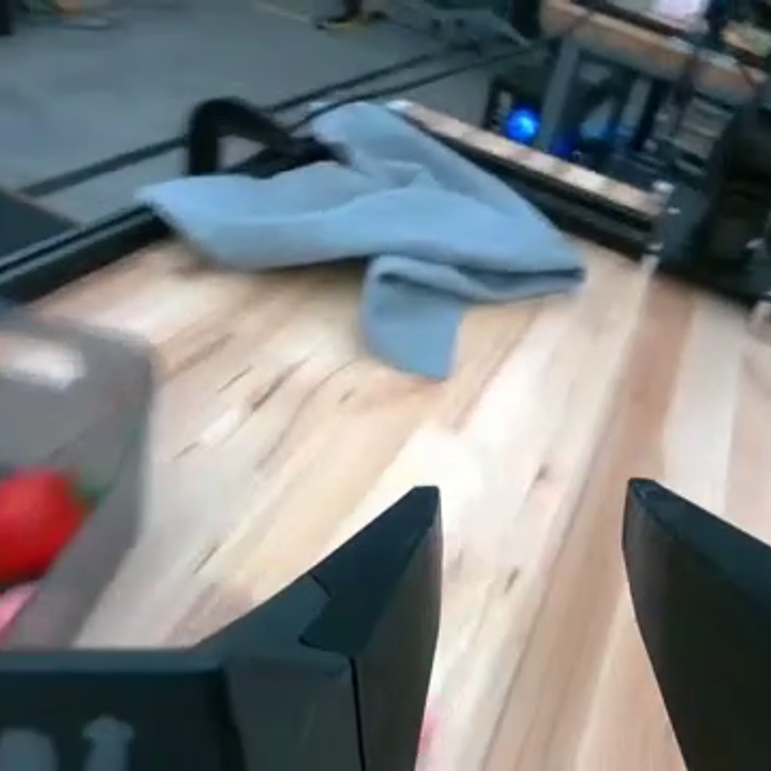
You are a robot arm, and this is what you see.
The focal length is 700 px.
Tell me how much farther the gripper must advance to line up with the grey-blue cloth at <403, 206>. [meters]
It's 0.429 m.
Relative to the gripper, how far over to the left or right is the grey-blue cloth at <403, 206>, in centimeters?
Best guess: 5.7 cm left.
